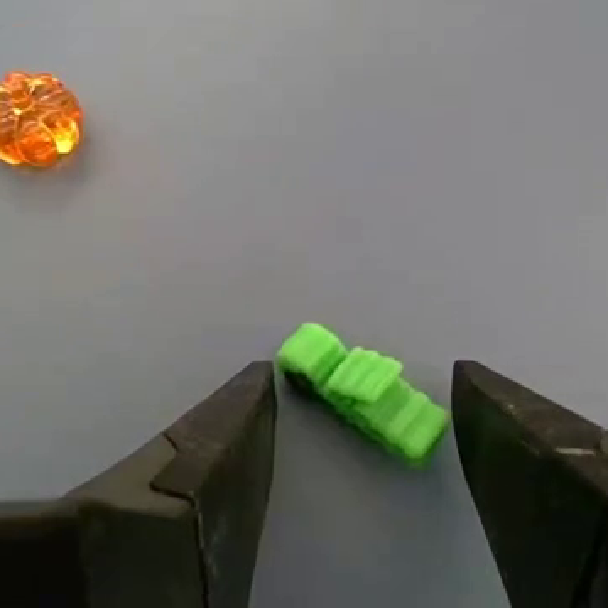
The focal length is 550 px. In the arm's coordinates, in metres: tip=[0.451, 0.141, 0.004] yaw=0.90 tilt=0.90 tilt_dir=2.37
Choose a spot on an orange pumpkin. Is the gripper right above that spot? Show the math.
Orange pumpkin: at (31, 115)
Spot straight below the gripper: (360, 391)
Error right in the image ≈ -0.075 m
Error up in the image ≈ 0.058 m
Image right, in the arm's axes = (cos(yaw), sin(yaw)) = (cos(0.90), sin(0.90)) = (0.622, 0.783)
Image up, in the arm's axes = (-sin(yaw), cos(yaw)) = (-0.783, 0.622)
Move = error right * image right + error up * image up = -0.075 * (0.622, 0.783) + 0.058 * (-0.783, 0.622) = (-0.092, -0.023) m
New position = tip + move = (0.451, 0.141) + (-0.092, -0.023) = (0.359, 0.118) m
Distance to move = sqrt((-0.092)^2 + (-0.023)^2) = 0.095 m
Lined up (within 0.02 m)? 0.095 >= 0.02, so no
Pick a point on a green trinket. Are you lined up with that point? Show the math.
Green trinket: at (360, 389)
Spot straight below the gripper: (360, 391)
Error right in the image ≈ -0.003 m
Error up in the image ≈ -0.005 m
Image right, in the arm's axes = (cos(yaw), sin(yaw)) = (cos(0.90), sin(0.90)) = (0.622, 0.783)
Image up, in the arm's axes = (-sin(yaw), cos(yaw)) = (-0.783, 0.622)
Move = error right * image right + error up * image up = -0.003 * (0.622, 0.783) + (-0.005) * (-0.783, 0.622) = (0.002, -0.005) m
New position = tip + move = (0.451, 0.141) + (0.002, -0.005) = (0.453, 0.136) m
Distance to move = sqrt(0.002^2 + (-0.005)^2) = 0.005 m
Lined up (within 0.02 m)? 0.005 < 0.02, so yes
